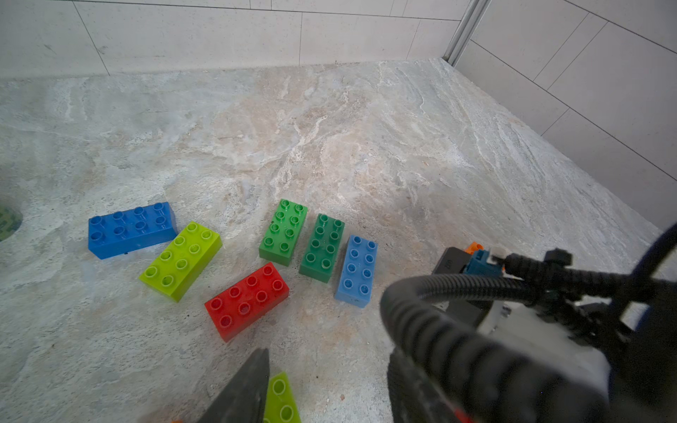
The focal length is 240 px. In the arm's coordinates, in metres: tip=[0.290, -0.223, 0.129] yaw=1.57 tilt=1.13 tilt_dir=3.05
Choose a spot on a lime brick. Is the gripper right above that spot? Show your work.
Lime brick: at (281, 399)
Spot straight below the gripper: (301, 383)
Offset right in the image ≈ -0.016 m
Offset up in the image ≈ -0.010 m
Image right, in the arm's axes = (cos(yaw), sin(yaw)) = (cos(1.57), sin(1.57)) = (0.001, 1.000)
Image up, in the arm's axes = (-sin(yaw), cos(yaw)) = (-1.000, 0.001)
Move = offset right * image right + offset up * image up = -0.016 * (0.001, 1.000) + (-0.010) * (-1.000, 0.001) = (0.010, -0.016) m
New position = tip + move = (0.290, -0.223) + (0.010, -0.016) = (0.300, -0.239) m
Distance to move = sqrt(0.010^2 + (-0.016)^2) = 0.019 m
Lined up (within 0.02 m)? 0.019 < 0.02, so yes
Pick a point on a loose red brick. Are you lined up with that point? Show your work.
Loose red brick: at (245, 300)
Spot straight below the gripper: (301, 383)
Offset right in the image ≈ -0.052 m
Offset up in the image ≈ 0.053 m
Image right, in the arm's axes = (cos(yaw), sin(yaw)) = (cos(1.57), sin(1.57)) = (0.001, 1.000)
Image up, in the arm's axes = (-sin(yaw), cos(yaw)) = (-1.000, 0.001)
Move = offset right * image right + offset up * image up = -0.052 * (0.001, 1.000) + 0.053 * (-1.000, 0.001) = (-0.053, -0.052) m
New position = tip + move = (0.290, -0.223) + (-0.053, -0.052) = (0.237, -0.275) m
Distance to move = sqrt((-0.053)^2 + (-0.052)^2) = 0.074 m
Lined up (within 0.02 m)? 0.074 >= 0.02, so no
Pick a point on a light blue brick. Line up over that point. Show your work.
Light blue brick: at (356, 270)
Spot straight below the gripper: (301, 383)
Offset right in the image ≈ 0.045 m
Offset up in the image ≈ 0.086 m
Image right, in the arm's axes = (cos(yaw), sin(yaw)) = (cos(1.57), sin(1.57)) = (0.001, 1.000)
Image up, in the arm's axes = (-sin(yaw), cos(yaw)) = (-1.000, 0.001)
Move = offset right * image right + offset up * image up = 0.045 * (0.001, 1.000) + 0.086 * (-1.000, 0.001) = (-0.086, 0.045) m
New position = tip + move = (0.290, -0.223) + (-0.086, 0.045) = (0.204, -0.178) m
Distance to move = sqrt((-0.086)^2 + 0.045^2) = 0.097 m
Lined up before moving (within 0.02 m)? 0.097 >= 0.02, so no
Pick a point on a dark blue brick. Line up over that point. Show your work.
Dark blue brick: at (129, 228)
Spot straight below the gripper: (301, 383)
Offset right in the image ≈ -0.164 m
Offset up in the image ≈ 0.106 m
Image right, in the arm's axes = (cos(yaw), sin(yaw)) = (cos(1.57), sin(1.57)) = (0.001, 1.000)
Image up, in the arm's axes = (-sin(yaw), cos(yaw)) = (-1.000, 0.001)
Move = offset right * image right + offset up * image up = -0.164 * (0.001, 1.000) + 0.106 * (-1.000, 0.001) = (-0.106, -0.164) m
New position = tip + move = (0.290, -0.223) + (-0.106, -0.164) = (0.184, -0.387) m
Distance to move = sqrt((-0.106)^2 + (-0.164)^2) = 0.195 m
Lined up before moving (within 0.02 m)? 0.195 >= 0.02, so no
